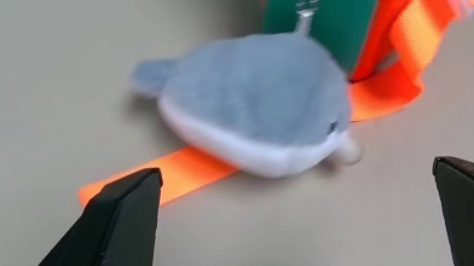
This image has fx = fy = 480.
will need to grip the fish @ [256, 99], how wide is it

8.0 centimetres

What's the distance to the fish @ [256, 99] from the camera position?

20.9 centimetres

